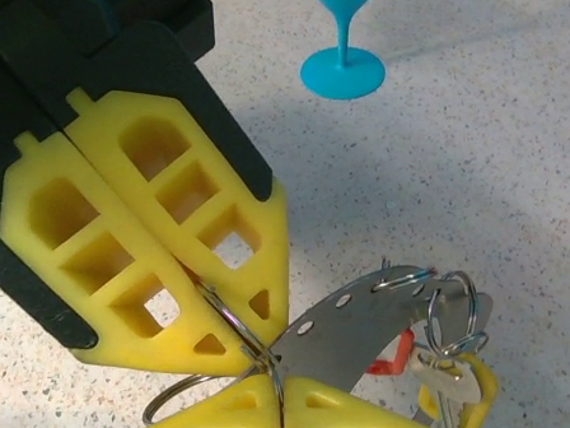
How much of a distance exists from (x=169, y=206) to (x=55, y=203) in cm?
2.0

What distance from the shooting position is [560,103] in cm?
40.2

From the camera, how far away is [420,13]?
1.627 ft

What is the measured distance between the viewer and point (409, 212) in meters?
0.346

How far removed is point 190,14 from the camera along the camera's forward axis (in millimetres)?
130

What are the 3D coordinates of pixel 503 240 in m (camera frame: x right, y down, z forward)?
(0.143, 0.017, 0.327)

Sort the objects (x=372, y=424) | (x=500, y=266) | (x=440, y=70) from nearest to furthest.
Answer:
(x=372, y=424)
(x=500, y=266)
(x=440, y=70)

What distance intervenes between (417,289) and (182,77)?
70 mm

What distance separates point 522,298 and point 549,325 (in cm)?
2.1

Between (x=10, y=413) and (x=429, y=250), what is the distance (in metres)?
0.270

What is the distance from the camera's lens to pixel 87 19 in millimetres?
86

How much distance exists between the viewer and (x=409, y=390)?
0.892 ft

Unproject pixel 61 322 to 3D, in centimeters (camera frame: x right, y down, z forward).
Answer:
(-4.0, 1.9, 8.8)

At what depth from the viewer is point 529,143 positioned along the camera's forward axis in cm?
37.8

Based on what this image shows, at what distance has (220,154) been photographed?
0.094 meters

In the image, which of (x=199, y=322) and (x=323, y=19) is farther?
(x=323, y=19)

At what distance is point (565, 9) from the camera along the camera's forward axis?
0.483 metres

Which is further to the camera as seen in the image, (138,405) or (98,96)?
(138,405)

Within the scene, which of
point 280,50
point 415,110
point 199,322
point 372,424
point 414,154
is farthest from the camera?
point 280,50

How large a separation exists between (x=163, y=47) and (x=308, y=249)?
0.825 ft

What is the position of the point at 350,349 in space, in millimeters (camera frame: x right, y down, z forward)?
(15, 30, 112)

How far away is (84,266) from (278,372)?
0.143ft
